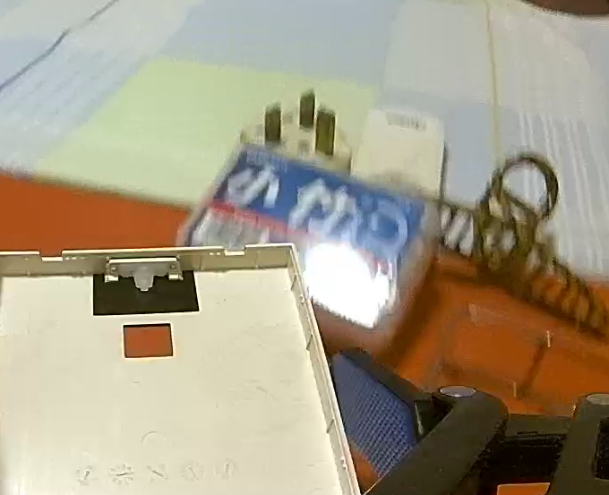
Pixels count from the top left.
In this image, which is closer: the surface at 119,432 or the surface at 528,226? Looks like the surface at 119,432.
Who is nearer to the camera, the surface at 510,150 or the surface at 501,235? The surface at 501,235 is the nearer one.
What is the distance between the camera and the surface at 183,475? 12.7 centimetres from the camera.
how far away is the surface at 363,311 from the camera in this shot Its depth is about 21.7 centimetres.
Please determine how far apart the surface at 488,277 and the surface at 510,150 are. roughly 10.4 centimetres
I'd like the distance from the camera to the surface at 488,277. Estimated at 27.3 centimetres.
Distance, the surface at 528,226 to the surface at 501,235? approx 1.2 centimetres
